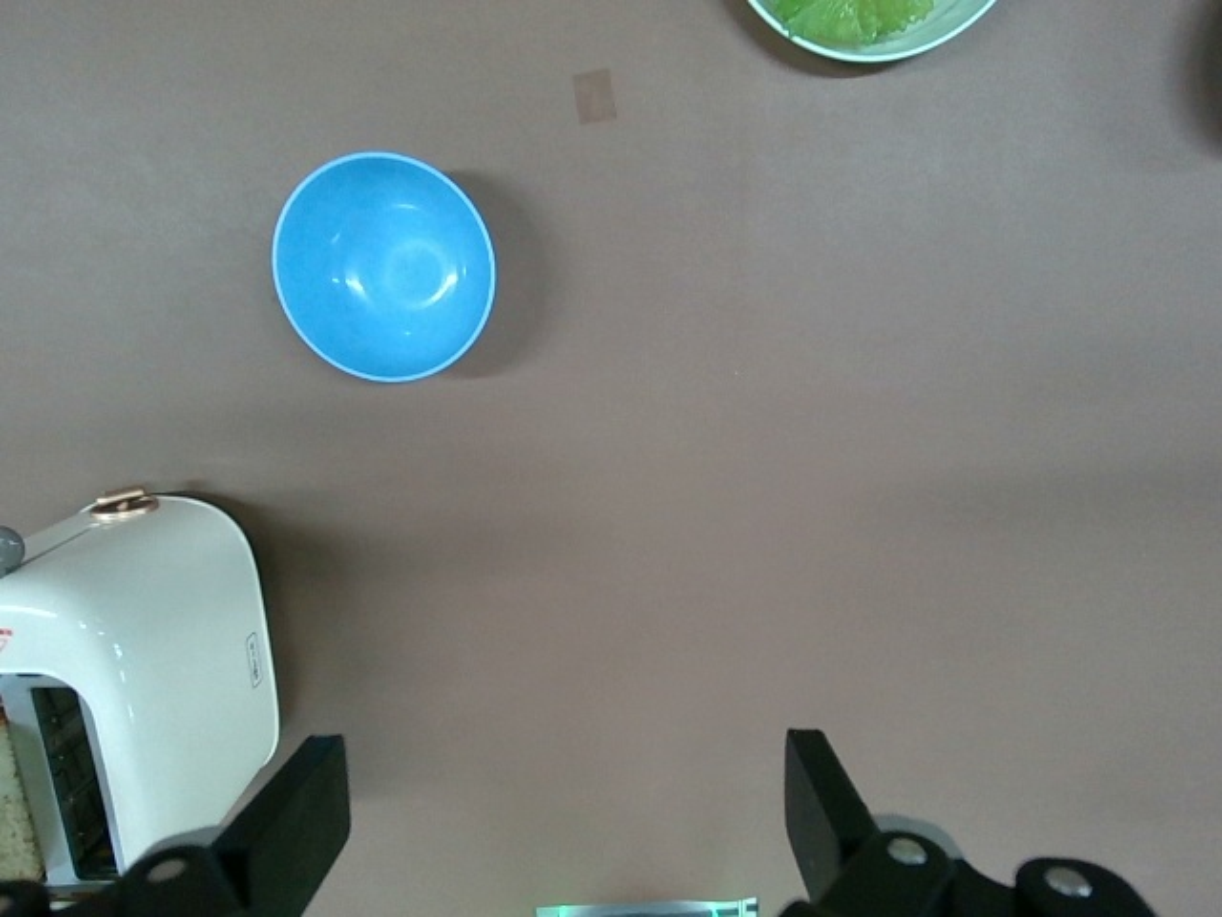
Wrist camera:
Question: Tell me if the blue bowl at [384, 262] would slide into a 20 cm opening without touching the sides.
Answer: Yes

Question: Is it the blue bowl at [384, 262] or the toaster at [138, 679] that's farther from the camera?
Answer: The blue bowl

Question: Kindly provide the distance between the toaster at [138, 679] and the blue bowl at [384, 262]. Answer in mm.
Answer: 293 mm

